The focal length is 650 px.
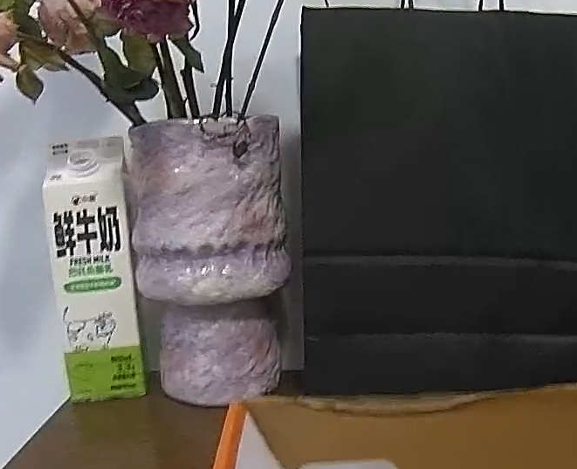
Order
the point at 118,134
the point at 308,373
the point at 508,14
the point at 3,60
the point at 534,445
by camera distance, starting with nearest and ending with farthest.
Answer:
1. the point at 534,445
2. the point at 3,60
3. the point at 508,14
4. the point at 308,373
5. the point at 118,134

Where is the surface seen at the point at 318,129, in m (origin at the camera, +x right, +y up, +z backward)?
(0.022, 0.083, -0.507)

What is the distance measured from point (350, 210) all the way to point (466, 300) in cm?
11.8

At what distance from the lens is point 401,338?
517 mm

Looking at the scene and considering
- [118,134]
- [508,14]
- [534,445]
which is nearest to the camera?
[534,445]

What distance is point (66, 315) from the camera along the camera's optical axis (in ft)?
1.830

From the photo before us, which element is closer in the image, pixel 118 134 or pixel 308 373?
pixel 308 373

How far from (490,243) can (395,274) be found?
0.262 ft

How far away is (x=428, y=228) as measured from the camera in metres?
0.507

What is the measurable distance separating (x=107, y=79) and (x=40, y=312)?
302 millimetres

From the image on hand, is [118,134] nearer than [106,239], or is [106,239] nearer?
[106,239]

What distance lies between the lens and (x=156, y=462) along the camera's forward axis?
45.0 centimetres

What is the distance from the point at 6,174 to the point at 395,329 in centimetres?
44.0

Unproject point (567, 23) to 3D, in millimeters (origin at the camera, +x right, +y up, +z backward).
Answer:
(214, 176, -464)

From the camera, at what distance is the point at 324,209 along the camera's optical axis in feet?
1.685

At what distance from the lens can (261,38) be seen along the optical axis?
59.6 centimetres

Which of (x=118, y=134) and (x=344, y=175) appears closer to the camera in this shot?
(x=344, y=175)

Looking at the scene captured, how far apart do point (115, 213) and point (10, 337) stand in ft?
0.818

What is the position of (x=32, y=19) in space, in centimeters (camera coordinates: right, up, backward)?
(-21.0, 18.7, -49.6)

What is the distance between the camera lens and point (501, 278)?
50.3 cm

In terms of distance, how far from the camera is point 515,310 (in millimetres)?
505

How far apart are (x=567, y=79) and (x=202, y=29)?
324 mm

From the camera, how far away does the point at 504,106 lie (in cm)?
48.6
